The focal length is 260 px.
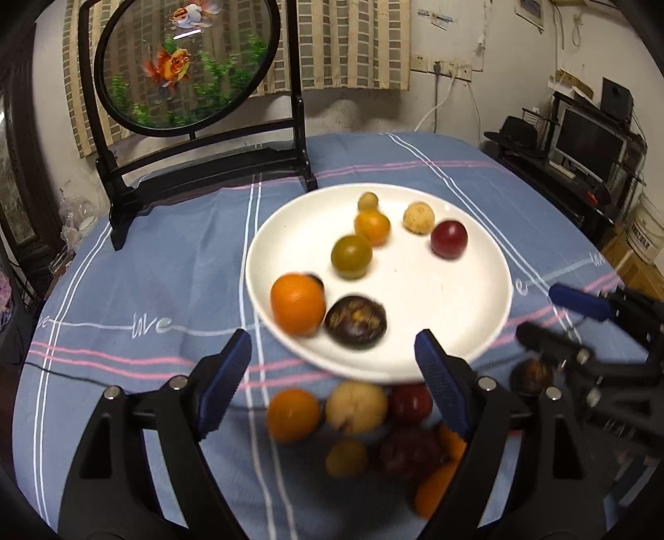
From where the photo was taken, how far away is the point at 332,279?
0.801ft

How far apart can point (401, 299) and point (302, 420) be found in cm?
13.8

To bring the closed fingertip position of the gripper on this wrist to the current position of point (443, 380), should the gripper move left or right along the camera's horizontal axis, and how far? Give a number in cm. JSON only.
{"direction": "right", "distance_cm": 4.2}

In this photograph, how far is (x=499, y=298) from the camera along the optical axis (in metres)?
0.194

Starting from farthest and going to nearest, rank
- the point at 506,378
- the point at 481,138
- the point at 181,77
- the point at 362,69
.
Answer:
1. the point at 481,138
2. the point at 362,69
3. the point at 181,77
4. the point at 506,378

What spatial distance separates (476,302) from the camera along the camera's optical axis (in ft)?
0.696

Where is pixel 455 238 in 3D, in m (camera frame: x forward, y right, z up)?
(0.239, 0.127, 0.026)

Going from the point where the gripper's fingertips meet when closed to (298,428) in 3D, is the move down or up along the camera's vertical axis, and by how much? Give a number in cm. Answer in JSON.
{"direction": "down", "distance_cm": 6.7}

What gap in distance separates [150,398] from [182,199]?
1.355 ft

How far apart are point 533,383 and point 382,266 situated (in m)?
0.185

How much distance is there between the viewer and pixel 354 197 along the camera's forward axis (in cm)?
31.8

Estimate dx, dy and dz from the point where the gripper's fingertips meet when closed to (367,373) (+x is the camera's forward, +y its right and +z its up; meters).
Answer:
(0.017, 0.023, -0.033)

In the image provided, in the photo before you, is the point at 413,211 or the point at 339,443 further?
the point at 413,211

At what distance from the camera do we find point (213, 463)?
12.4 cm

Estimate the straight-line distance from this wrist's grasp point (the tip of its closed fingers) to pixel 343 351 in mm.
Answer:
62

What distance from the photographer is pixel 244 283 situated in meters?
0.243

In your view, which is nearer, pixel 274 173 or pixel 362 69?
pixel 274 173

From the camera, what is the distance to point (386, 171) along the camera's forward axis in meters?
0.402

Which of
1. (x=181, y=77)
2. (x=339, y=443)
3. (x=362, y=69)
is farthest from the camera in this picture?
(x=362, y=69)

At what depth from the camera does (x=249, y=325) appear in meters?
0.211

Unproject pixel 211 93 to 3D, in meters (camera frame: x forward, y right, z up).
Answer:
(0.285, -0.177, 0.252)

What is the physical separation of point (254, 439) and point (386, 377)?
102 mm

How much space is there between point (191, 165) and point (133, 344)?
29.7cm

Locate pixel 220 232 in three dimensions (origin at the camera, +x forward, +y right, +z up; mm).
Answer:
(307, -144, 40)

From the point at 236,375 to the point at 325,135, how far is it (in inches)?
22.78

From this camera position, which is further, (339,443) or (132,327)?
(132,327)

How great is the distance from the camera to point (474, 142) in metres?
1.074
